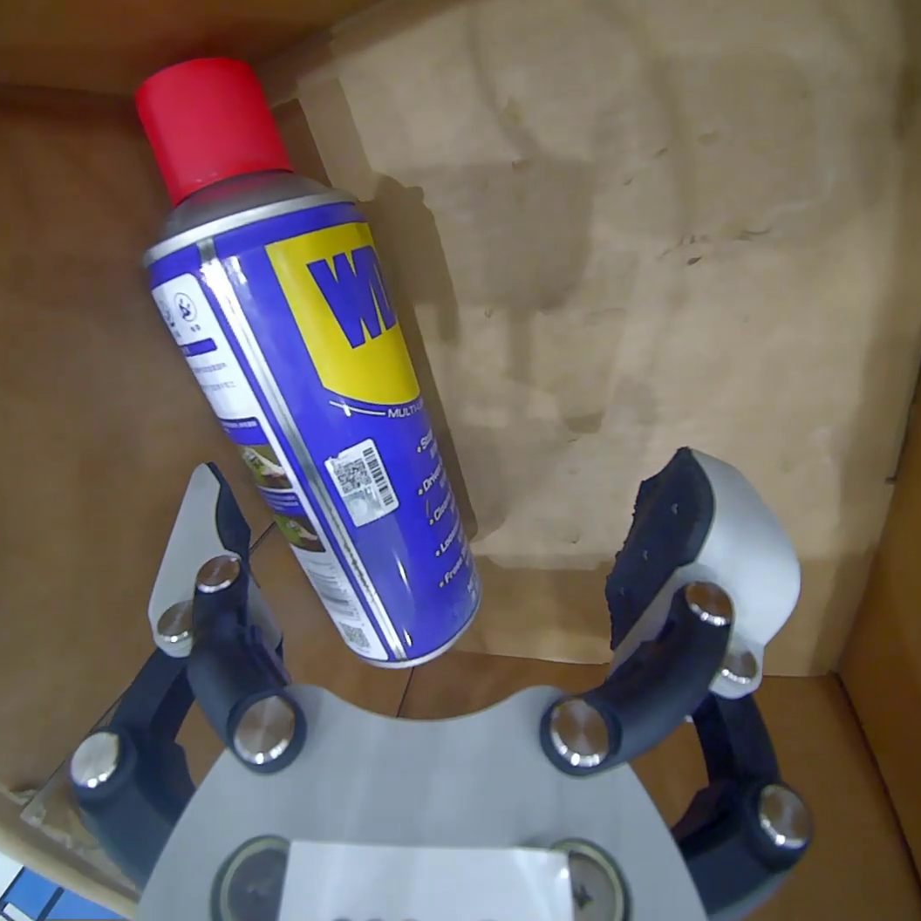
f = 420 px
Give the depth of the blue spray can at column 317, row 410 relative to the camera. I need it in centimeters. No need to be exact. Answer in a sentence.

The depth of the blue spray can at column 317, row 410 is 11 centimeters.

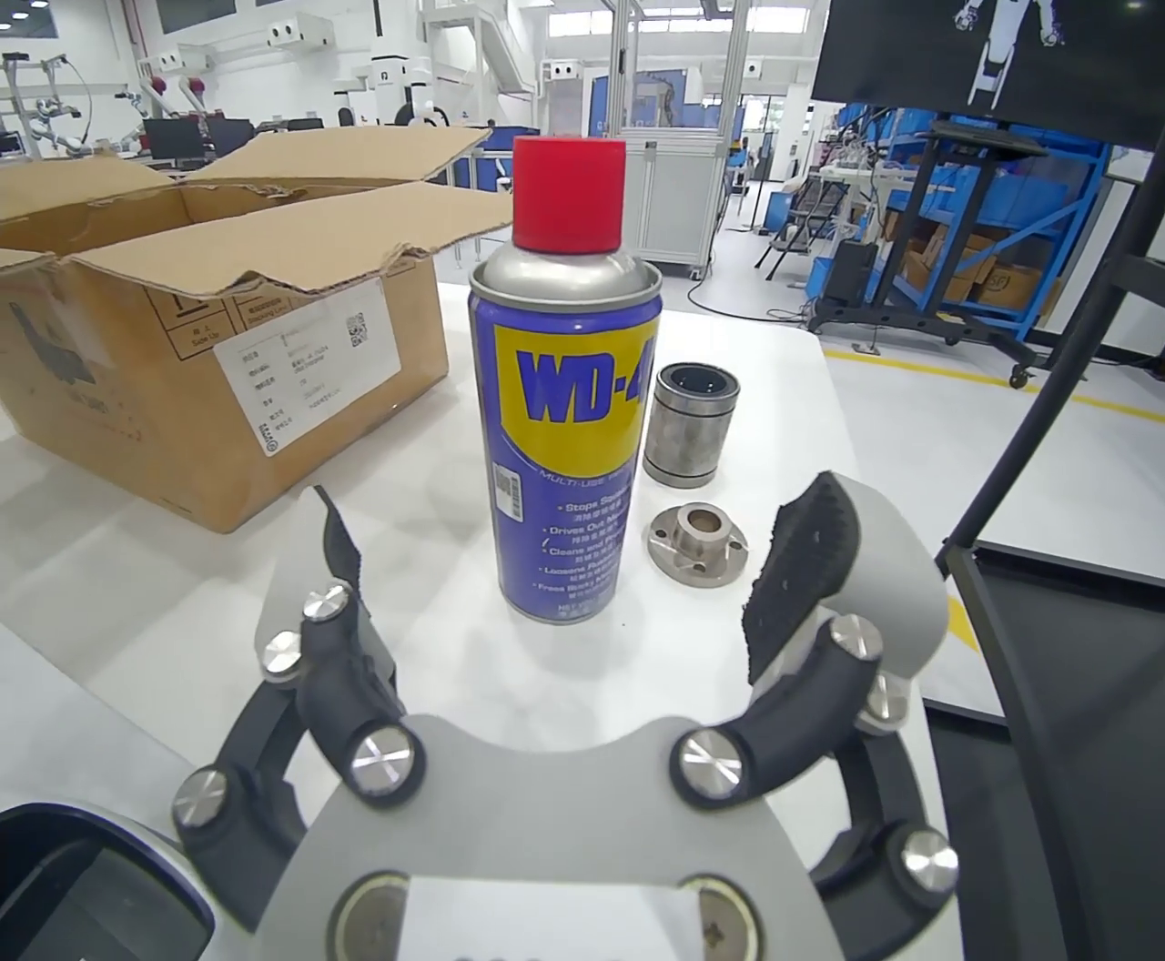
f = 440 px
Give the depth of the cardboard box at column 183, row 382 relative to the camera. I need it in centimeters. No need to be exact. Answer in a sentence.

The depth of the cardboard box at column 183, row 382 is 21 centimeters.

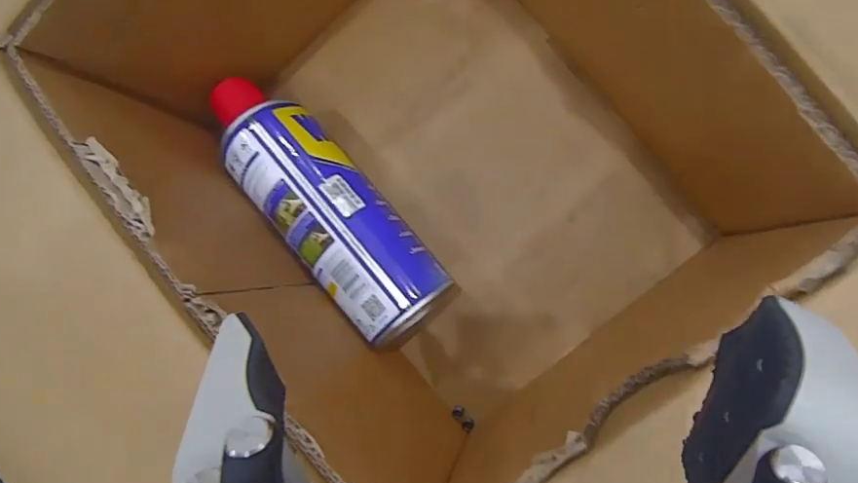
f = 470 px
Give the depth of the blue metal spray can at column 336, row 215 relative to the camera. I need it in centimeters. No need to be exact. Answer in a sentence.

The depth of the blue metal spray can at column 336, row 215 is 27 centimeters.

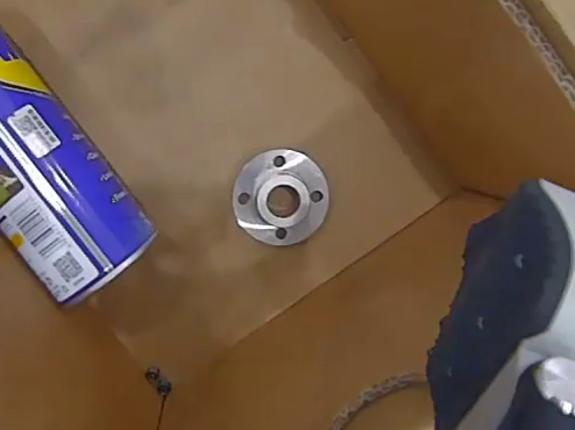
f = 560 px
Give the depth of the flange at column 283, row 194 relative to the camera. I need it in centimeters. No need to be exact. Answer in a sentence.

The depth of the flange at column 283, row 194 is 33 centimeters.

